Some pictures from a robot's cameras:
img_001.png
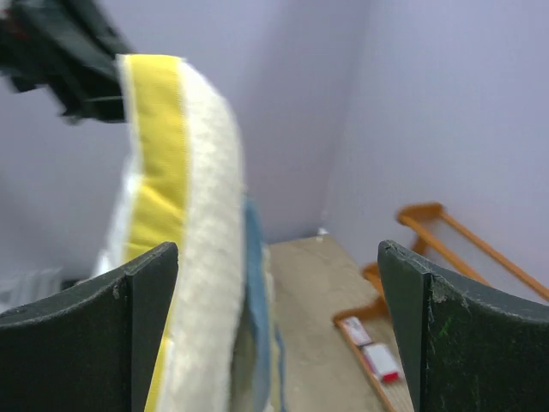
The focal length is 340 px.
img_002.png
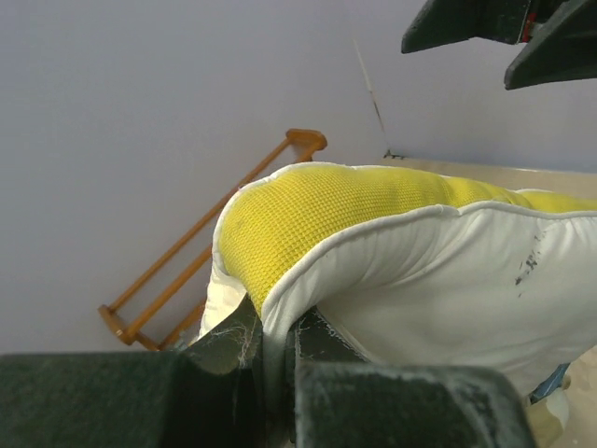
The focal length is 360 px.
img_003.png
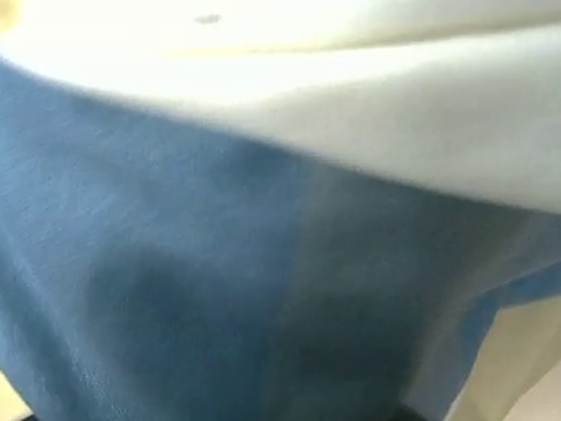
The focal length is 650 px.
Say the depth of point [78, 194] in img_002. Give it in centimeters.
about 55.1 cm
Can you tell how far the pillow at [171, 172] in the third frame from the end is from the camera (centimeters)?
about 22.2 cm
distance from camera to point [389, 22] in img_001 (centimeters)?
about 73.8 cm
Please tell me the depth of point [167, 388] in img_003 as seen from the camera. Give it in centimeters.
about 8.2 cm
